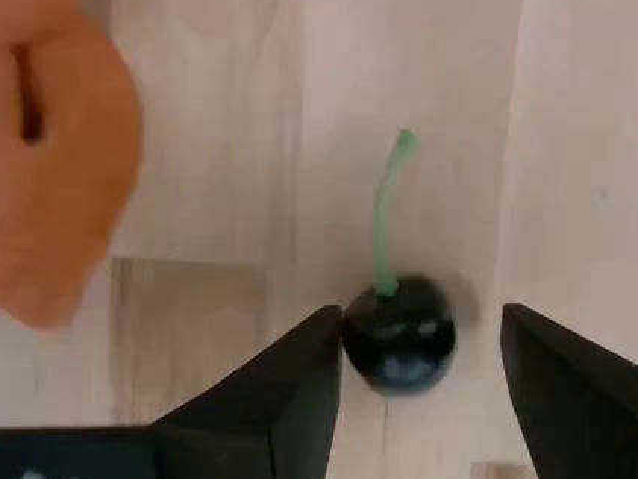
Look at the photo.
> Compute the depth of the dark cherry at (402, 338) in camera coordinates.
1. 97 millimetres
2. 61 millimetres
1
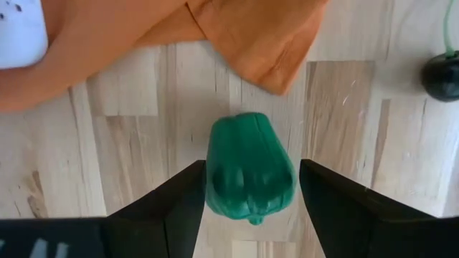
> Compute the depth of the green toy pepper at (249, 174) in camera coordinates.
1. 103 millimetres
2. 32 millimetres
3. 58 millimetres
1
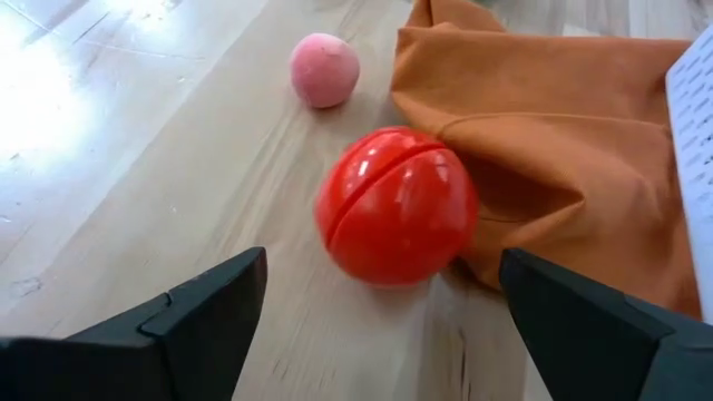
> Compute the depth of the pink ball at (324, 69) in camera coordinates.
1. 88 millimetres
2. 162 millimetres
2
